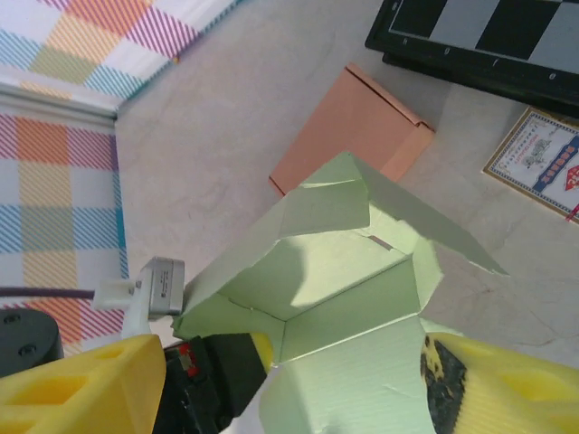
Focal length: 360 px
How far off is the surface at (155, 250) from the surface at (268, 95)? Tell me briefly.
I'd say 354 millimeters.
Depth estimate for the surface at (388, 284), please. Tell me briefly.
Estimated at 245 millimeters.
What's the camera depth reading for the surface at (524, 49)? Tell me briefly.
About 255 millimeters.
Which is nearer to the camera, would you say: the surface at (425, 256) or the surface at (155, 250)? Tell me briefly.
The surface at (425, 256) is nearer.
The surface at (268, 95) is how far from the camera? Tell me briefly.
It's about 473 millimeters away.
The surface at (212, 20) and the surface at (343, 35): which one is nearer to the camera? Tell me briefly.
The surface at (343, 35), by the look of it.
